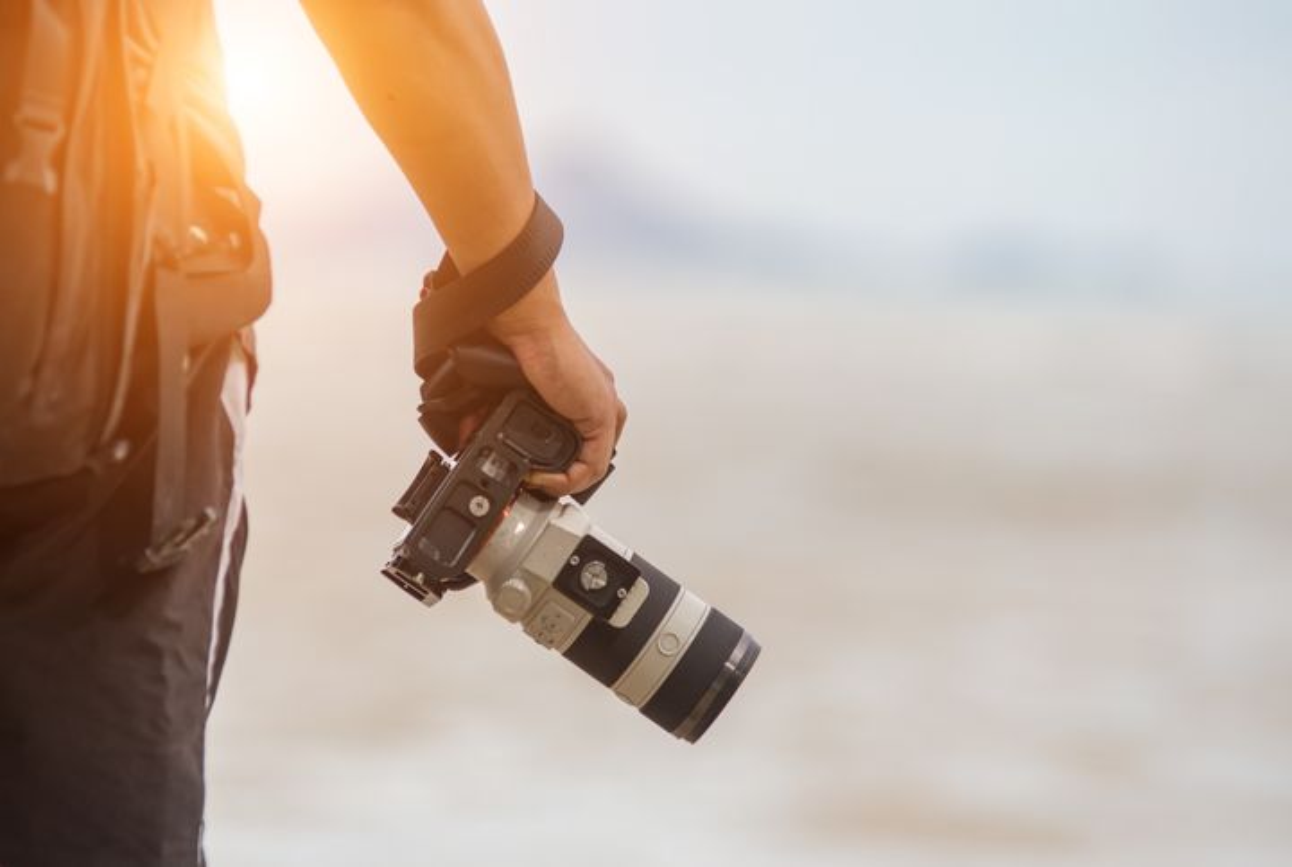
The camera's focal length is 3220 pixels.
**the depth at the black camera strap wrapped around hand seen at <463, 322>, in feet? A rough figure will do.**
The depth is 6ft.

**Work out how far the lens barrel is from the camera's viewpoint. Answer in feet. A rough figure will do.**
The lens barrel sits about 6ft away.

**What's the distance from my viewpoint to the silver lens trim seen at <663, 650>, in feet? A rough figure will do.**
Roughly 6ft from the viewpoint.

**Which is closer to where the photo was taken from, pixel <31, 31> or pixel <670, 661>?**
Pixel <31, 31> is the nearer one.

**The camera seen at <566, 571> — depth, in feet? A rough figure will do.**
About 6ft.

**Depth of pixel <578, 388> from the viewer, in feet? A rough figure will do.**
Close to 6ft.

